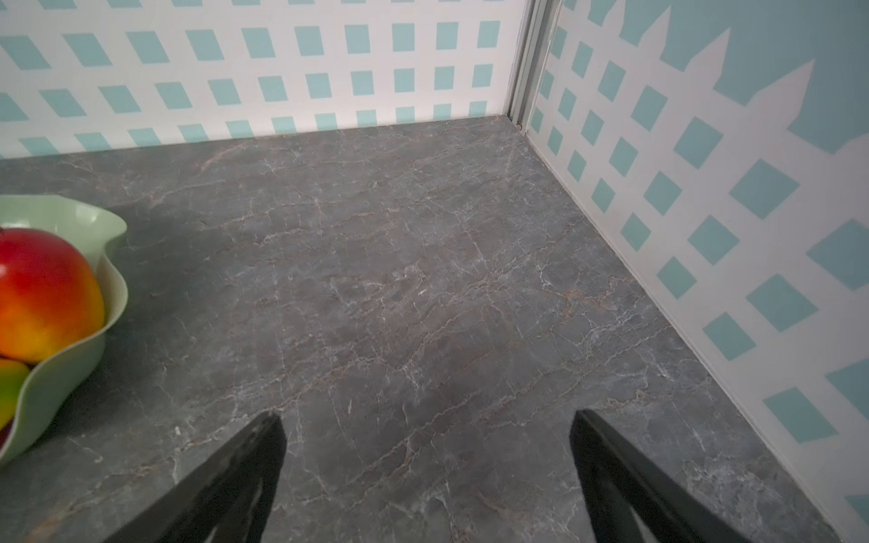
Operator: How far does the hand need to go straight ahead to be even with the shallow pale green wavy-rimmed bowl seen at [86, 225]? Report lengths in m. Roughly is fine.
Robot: Roughly 0.15 m.
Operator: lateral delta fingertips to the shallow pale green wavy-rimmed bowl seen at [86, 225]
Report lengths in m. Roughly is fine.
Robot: Roughly 0.26 m left.
